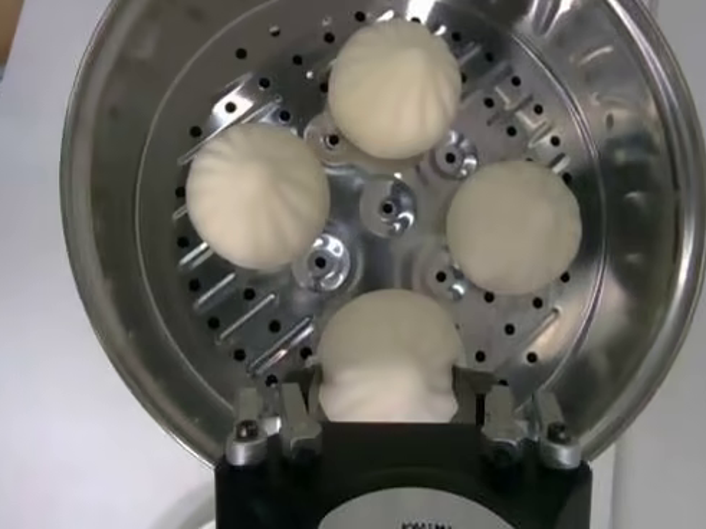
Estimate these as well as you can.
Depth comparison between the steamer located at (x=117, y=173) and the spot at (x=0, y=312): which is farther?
spot at (x=0, y=312)
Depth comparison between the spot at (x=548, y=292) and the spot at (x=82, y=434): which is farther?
spot at (x=82, y=434)
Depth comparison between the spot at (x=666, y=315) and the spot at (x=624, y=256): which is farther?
spot at (x=624, y=256)
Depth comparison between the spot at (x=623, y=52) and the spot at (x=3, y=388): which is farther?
spot at (x=3, y=388)
